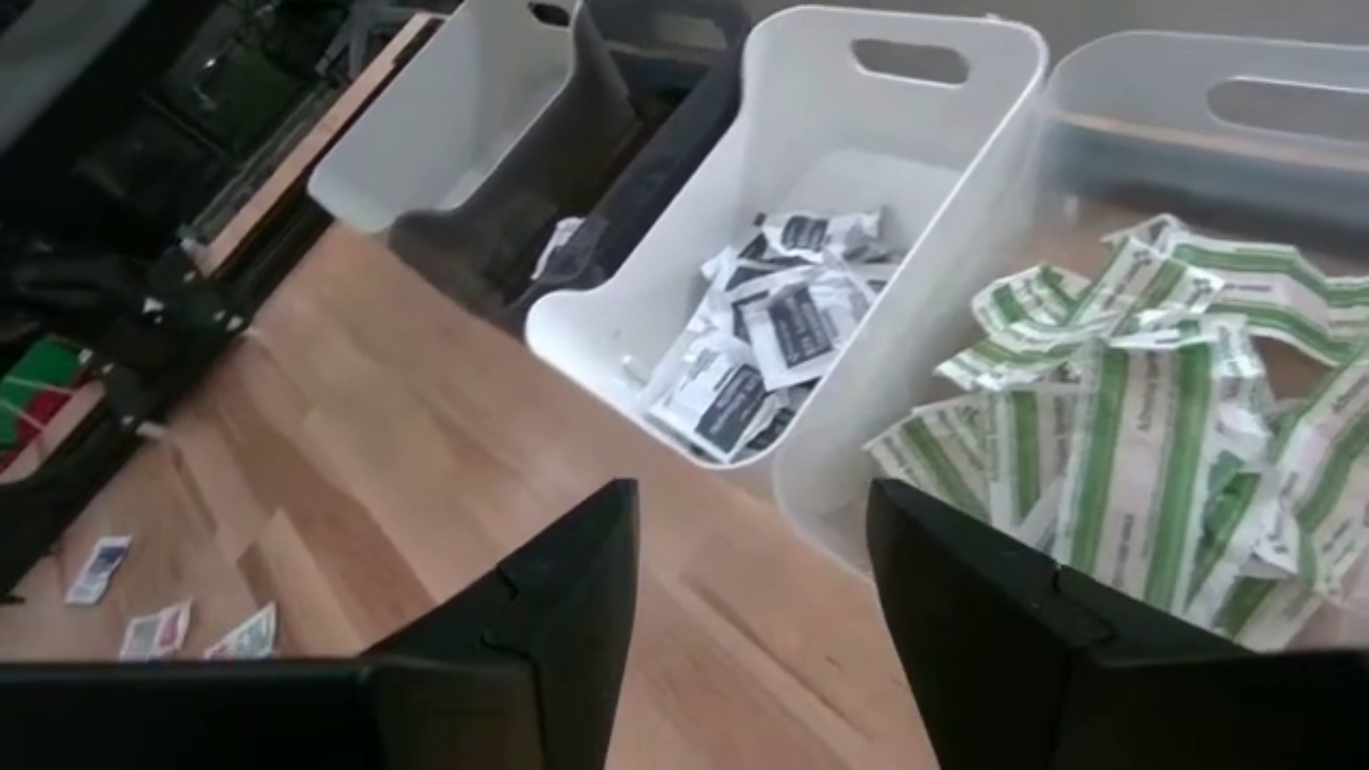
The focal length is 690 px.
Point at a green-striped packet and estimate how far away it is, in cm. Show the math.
Location: (929, 450)
Edge pixels: (879, 464), (983, 457)
Size in pixels = √((983 - 879)² + (464 - 457)²) = 104 px
Real size ≈ 3.3 cm
Distance = focal length · real size / size in pixels = 690 · 3.3 / 104 = 21.9 cm
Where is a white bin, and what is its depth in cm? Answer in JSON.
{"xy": [848, 140], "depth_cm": 34.9}
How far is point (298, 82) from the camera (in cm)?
317.6
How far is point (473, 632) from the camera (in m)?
0.06
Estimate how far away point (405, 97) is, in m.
0.48
